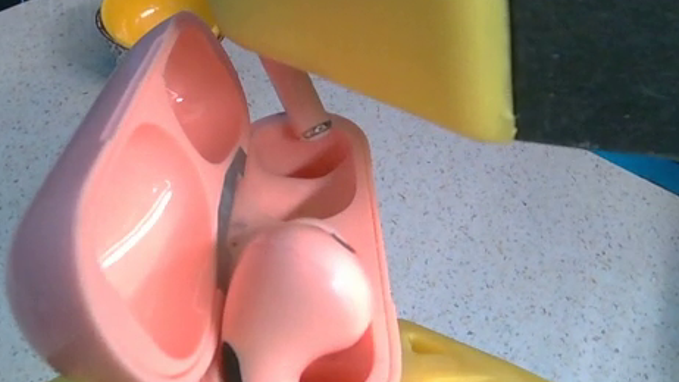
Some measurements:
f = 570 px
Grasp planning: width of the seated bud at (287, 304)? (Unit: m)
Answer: 0.018 m
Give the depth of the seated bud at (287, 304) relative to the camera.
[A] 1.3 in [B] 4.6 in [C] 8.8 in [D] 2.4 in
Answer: D
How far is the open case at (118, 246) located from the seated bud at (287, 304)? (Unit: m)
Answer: 0.019 m
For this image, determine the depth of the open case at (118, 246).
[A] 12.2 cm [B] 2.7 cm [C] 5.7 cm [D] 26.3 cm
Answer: C
